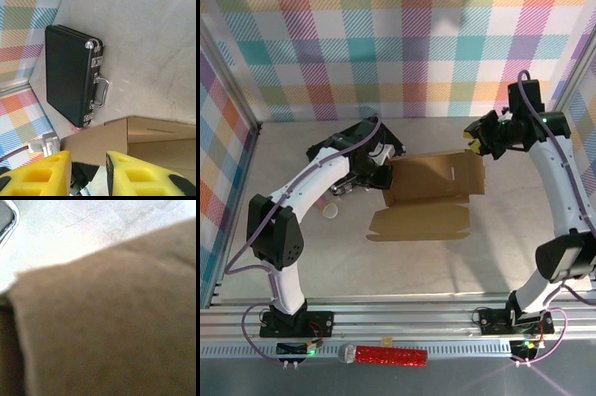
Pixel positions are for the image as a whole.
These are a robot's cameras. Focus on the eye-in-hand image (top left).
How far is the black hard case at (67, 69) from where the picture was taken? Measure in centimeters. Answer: 47.4 cm
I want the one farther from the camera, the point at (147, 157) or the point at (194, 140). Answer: the point at (147, 157)
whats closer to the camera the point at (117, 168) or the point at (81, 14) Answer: the point at (117, 168)
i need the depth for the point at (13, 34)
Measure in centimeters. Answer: 51.1 cm
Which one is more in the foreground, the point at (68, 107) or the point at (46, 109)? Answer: the point at (68, 107)
